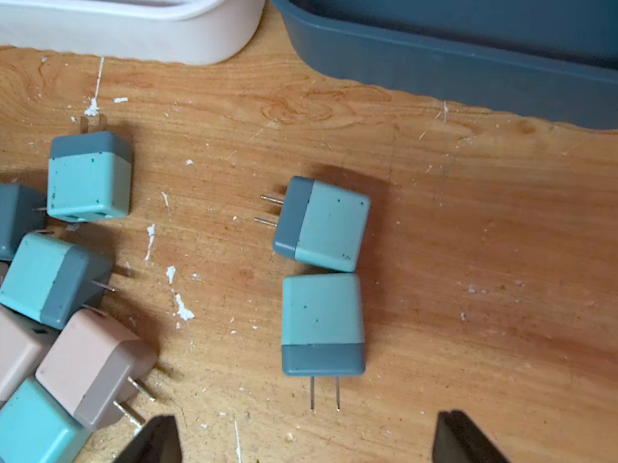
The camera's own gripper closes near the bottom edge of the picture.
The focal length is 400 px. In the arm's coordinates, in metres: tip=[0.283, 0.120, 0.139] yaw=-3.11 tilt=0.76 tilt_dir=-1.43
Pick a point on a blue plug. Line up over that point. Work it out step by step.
Blue plug: pixel (321, 322)
Where the gripper would land: (330, 383)
Gap right in the picture ≈ -0.004 m
Gap up in the picture ≈ 0.026 m
Picture right, in the arm's axes = (cos(yaw), sin(yaw)) = (cos(-3.11), sin(-3.11)) = (-1.000, -0.032)
Picture up, in the arm's axes = (-sin(yaw), cos(yaw)) = (0.032, -1.000)
Move = gap right × picture right + gap up × picture up = -0.004 × (-1.000, -0.032) + 0.026 × (0.032, -1.000) = (0.005, -0.026) m
Goal = tip + move = (0.283, 0.120) + (0.005, -0.026) = (0.288, 0.094) m
Distance to move = √(0.005² + (-0.026)²) = 0.026 m
Lined up before the move (within 0.02 m)? 0.026 ≥ 0.02, so no
